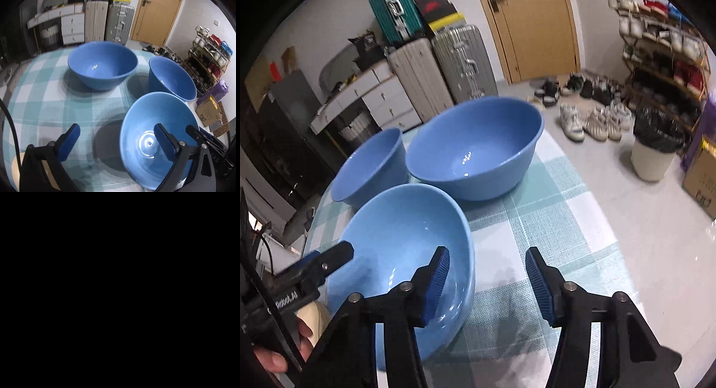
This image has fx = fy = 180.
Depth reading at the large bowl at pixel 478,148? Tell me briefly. 27.1 cm or so.
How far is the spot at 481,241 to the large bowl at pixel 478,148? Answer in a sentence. I get 14.2 cm.
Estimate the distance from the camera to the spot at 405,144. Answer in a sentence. That's 41.3 cm.
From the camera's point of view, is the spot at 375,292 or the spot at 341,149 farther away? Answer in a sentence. The more distant is the spot at 341,149.
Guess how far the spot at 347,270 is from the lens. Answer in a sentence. Its depth is about 15.0 cm.
